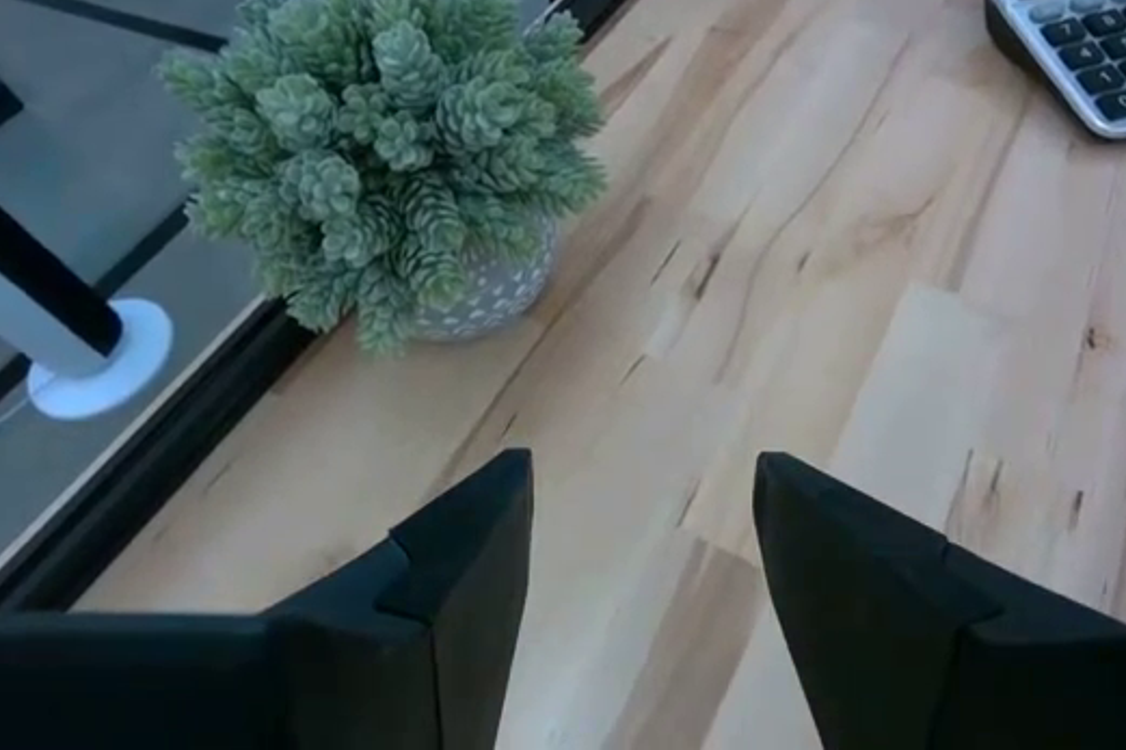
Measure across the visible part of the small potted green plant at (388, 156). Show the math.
Real size ≈ 15.2 cm
Edges: (193, 193), (601, 118)
Apparent size = √((601 − 193)² + (193 − 118)²) = 415 px
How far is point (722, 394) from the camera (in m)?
0.288
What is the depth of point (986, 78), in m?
0.378
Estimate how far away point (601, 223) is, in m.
0.351
